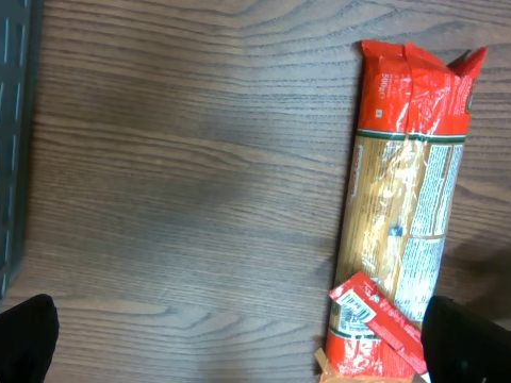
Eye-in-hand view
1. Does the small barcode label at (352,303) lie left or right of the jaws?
right
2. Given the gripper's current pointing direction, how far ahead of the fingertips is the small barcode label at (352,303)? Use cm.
15.5
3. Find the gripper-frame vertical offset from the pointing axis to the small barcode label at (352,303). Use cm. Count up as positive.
-14.5
